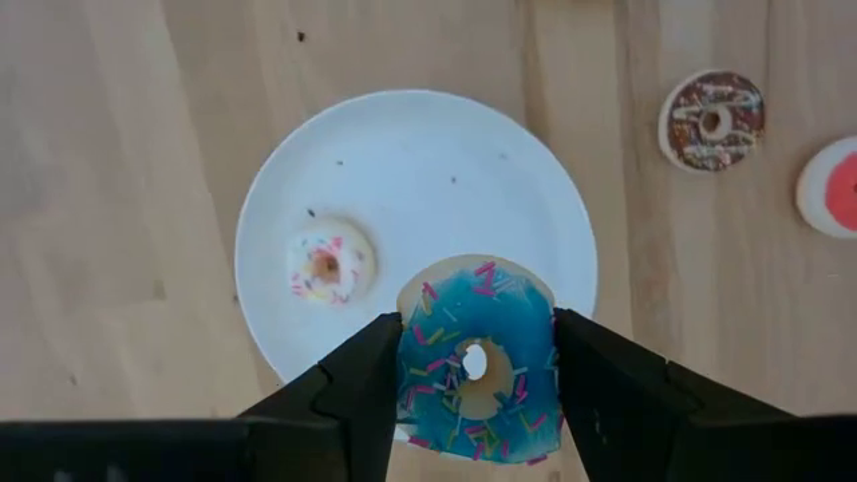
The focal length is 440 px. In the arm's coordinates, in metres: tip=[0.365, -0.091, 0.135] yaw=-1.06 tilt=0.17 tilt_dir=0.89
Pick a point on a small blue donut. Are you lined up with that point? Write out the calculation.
Small blue donut: at (484, 307)
Where the gripper would land: (471, 321)
Offset right in the image ≈ 0.002 m
Offset up in the image ≈ 0.009 m
Image right, in the arm's axes = (cos(yaw), sin(yaw)) = (cos(-1.06), sin(-1.06)) = (0.489, -0.872)
Image up, in the arm's axes = (-sin(yaw), cos(yaw)) = (0.872, 0.489)
Move = offset right · image right + offset up · image up = 0.002 · (0.489, -0.872) + 0.009 · (0.872, 0.489) = (0.009, 0.003) m
New position = tip + move = (0.365, -0.091) + (0.009, 0.003) = (0.374, -0.088) m
Length of the move = √(0.009² + 0.003²) = 0.009 m
Lined up (within 0.02 m)? 0.009 < 0.02, so yes
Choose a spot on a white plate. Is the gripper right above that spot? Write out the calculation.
White plate: at (409, 161)
Where the gripper would land: (471, 321)
Offset right in the image ≈ -0.032 m
Offset up in the image ≈ 0.040 m
Image right, in the arm's axes = (cos(yaw), sin(yaw)) = (cos(-1.06), sin(-1.06)) = (0.489, -0.872)
Image up, in the arm's axes = (-sin(yaw), cos(yaw)) = (0.872, 0.489)
Move = offset right · image right + offset up · image up = -0.032 · (0.489, -0.872) + 0.040 · (0.872, 0.489) = (0.019, 0.047) m
New position = tip + move = (0.365, -0.091) + (0.019, 0.047) = (0.384, -0.044) m
Length of the move = √(0.019² + 0.047²) = 0.051 m
Lined up (within 0.02 m)? 0.051 ≥ 0.02, so no
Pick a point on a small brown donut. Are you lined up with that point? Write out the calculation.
Small brown donut: at (713, 111)
Where the gripper would land: (471, 321)
Offset right in the image ≈ 0.116 m
Offset up in the image ≈ 0.062 m
Image right, in the arm's axes = (cos(yaw), sin(yaw)) = (cos(-1.06), sin(-1.06)) = (0.489, -0.872)
Image up, in the arm's axes = (-sin(yaw), cos(yaw)) = (0.872, 0.489)
Move = offset right · image right + offset up · image up = 0.116 · (0.489, -0.872) + 0.062 · (0.872, 0.489) = (0.111, -0.071) m
New position = tip + move = (0.365, -0.091) + (0.111, -0.071) = (0.476, -0.162) m
Length of the move = √(0.111² + (-0.071)²) = 0.132 m
Lined up (within 0.02 m)? 0.132 ≥ 0.02, so no
